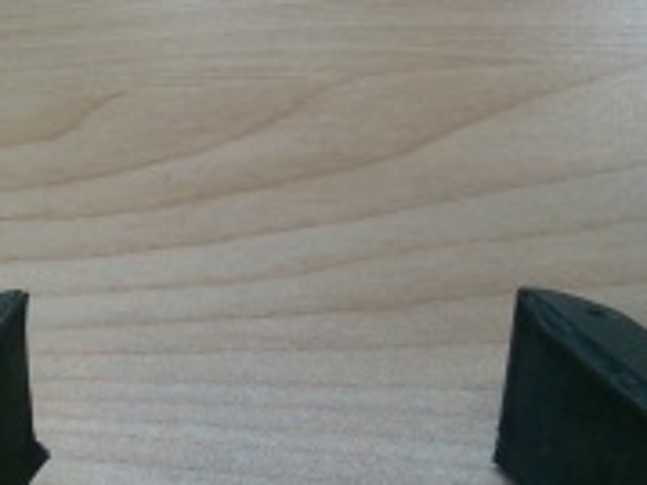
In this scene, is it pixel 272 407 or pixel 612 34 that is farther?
pixel 612 34

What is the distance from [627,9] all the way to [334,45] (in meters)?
0.055

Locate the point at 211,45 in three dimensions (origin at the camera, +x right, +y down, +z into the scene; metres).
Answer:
(-0.026, -0.045, 0.181)

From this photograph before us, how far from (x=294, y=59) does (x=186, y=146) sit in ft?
0.098

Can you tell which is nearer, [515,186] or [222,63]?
[515,186]

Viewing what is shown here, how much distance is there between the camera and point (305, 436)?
0.120m

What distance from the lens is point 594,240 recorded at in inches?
5.07

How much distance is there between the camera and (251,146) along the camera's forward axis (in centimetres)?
16.0

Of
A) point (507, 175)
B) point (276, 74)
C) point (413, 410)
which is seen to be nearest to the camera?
point (413, 410)

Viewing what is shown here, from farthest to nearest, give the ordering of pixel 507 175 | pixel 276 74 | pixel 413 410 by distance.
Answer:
pixel 276 74
pixel 507 175
pixel 413 410

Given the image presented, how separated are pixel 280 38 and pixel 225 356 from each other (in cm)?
7.8

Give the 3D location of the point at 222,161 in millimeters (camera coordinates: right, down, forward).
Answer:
(-21, -16, 159)

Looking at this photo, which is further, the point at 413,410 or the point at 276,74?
the point at 276,74

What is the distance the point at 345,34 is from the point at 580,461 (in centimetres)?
11.3

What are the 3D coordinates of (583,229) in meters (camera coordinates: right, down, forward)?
(0.040, -0.002, 0.130)

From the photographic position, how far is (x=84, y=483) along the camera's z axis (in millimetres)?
123

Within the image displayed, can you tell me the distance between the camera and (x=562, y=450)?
0.084 meters

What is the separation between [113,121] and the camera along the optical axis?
6.89 inches

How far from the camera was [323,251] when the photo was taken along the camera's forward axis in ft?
0.459

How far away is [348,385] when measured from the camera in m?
0.123

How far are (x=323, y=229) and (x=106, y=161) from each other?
0.055 m

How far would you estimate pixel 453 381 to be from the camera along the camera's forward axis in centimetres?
12.0

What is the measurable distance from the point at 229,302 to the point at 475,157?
0.163 ft
